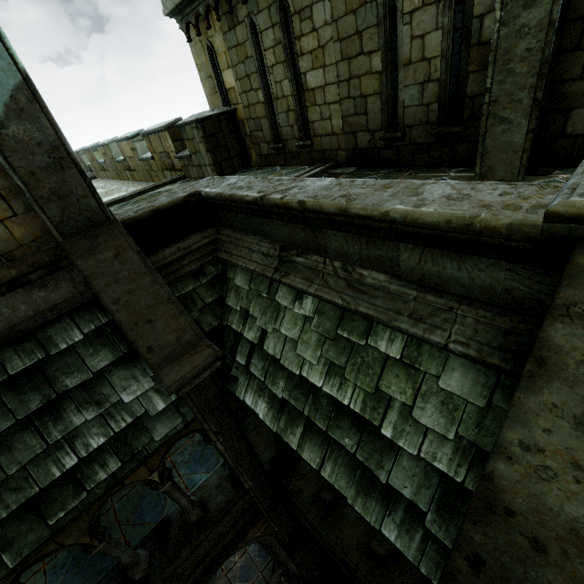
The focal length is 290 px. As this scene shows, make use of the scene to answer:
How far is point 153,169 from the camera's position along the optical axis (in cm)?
1131

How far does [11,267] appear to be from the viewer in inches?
130

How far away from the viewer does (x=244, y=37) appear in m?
6.51

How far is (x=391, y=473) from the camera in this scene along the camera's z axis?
2486 millimetres

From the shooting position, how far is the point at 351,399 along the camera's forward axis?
9.30ft

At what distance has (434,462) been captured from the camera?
2.28 metres

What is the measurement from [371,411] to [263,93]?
7.34 metres

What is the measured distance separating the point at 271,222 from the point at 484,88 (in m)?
3.52

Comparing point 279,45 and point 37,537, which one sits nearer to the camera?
point 37,537

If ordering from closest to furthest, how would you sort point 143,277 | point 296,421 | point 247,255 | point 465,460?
1. point 465,460
2. point 296,421
3. point 143,277
4. point 247,255

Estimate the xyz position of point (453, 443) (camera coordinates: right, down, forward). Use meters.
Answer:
(1.23, 1.15, 2.22)

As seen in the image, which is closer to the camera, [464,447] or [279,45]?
[464,447]

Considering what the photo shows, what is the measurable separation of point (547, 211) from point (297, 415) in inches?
111

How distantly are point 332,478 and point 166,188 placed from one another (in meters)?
8.86

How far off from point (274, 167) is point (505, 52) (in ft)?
17.8

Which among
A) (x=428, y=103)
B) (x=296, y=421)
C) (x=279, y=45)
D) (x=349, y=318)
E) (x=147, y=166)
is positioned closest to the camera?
(x=349, y=318)

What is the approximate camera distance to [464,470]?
7.02ft

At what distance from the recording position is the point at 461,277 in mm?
2326

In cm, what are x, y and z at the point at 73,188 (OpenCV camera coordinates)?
(-256, -121, 342)

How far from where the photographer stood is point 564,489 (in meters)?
1.38

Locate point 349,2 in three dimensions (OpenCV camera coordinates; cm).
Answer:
(92, -465, 469)

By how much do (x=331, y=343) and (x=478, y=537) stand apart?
1.79m

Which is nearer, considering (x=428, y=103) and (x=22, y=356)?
(x=22, y=356)
